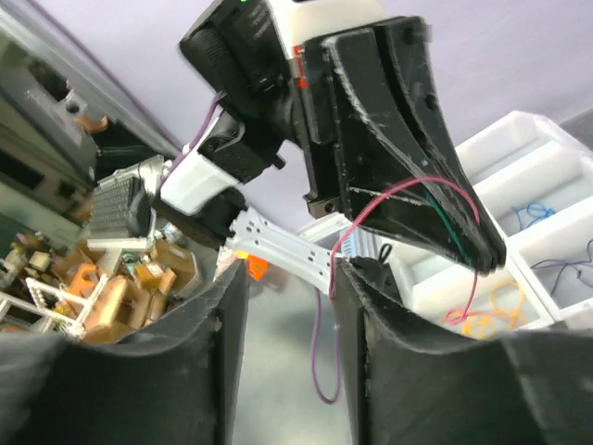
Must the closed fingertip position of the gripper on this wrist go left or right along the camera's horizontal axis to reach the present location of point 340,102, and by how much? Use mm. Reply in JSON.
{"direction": "right", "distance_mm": 24}

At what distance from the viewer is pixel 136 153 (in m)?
0.81

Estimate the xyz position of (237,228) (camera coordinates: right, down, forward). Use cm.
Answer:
(-8.6, 0.8, 54.5)

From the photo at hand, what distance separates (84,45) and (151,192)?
0.29 meters

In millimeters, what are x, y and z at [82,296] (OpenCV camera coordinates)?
(-1824, 627, 3077)

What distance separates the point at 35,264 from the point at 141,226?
3535 mm

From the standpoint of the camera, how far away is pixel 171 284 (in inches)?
110.02

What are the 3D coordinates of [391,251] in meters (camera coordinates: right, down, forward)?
(0.177, 0.053, 0.665)

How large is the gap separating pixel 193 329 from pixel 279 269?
87.6cm

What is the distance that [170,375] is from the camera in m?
0.05

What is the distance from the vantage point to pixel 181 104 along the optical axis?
711 millimetres

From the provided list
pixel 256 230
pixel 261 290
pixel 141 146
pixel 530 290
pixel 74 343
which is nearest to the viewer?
pixel 74 343

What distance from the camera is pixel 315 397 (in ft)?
2.16

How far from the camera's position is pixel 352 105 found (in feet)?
0.58

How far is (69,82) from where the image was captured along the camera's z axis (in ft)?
2.13

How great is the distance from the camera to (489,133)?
64.5cm

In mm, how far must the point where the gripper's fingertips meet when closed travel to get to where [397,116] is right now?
87

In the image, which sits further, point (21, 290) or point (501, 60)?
point (21, 290)

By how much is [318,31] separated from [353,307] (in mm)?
141

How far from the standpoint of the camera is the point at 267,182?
850 millimetres

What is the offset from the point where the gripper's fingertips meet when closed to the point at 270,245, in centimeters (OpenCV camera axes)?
(-3.5, 1.6, 40.4)

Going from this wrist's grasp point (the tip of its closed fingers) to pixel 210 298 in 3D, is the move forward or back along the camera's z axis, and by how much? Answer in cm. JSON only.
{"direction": "back", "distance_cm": 4.8}

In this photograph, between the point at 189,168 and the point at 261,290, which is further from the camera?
the point at 261,290

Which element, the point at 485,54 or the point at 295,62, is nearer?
the point at 295,62

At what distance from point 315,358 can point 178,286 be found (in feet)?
7.76

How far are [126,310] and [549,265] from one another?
2.95 meters

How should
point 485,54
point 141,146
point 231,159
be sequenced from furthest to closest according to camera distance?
1. point 141,146
2. point 485,54
3. point 231,159
